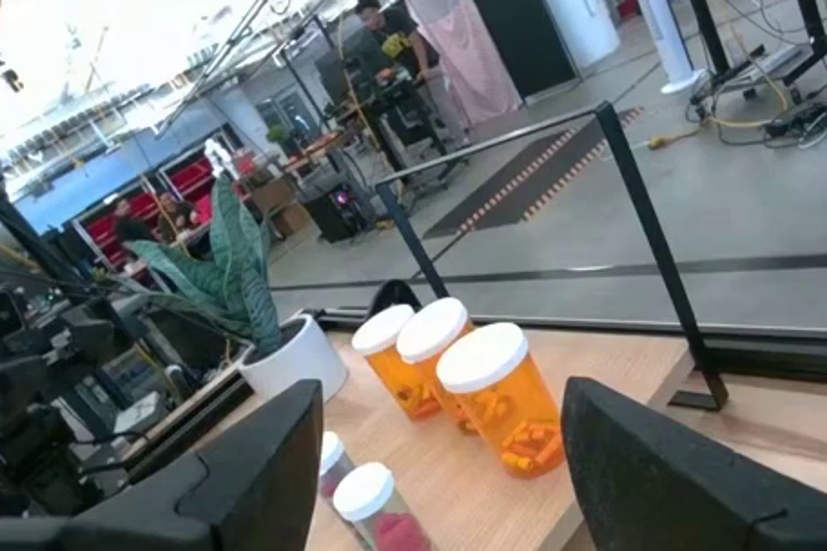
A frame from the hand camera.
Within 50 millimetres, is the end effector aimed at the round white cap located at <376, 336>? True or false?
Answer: false
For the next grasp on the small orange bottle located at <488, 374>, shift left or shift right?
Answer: right
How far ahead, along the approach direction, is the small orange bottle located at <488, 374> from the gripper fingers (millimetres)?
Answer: approximately 144 millimetres
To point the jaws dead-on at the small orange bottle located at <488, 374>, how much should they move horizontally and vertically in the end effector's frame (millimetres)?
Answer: right: 35 millimetres and down: 68 millimetres
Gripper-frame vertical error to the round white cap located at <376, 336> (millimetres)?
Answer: down: 96 millimetres
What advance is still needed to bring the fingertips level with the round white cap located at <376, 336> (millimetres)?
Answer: approximately 251 millimetres
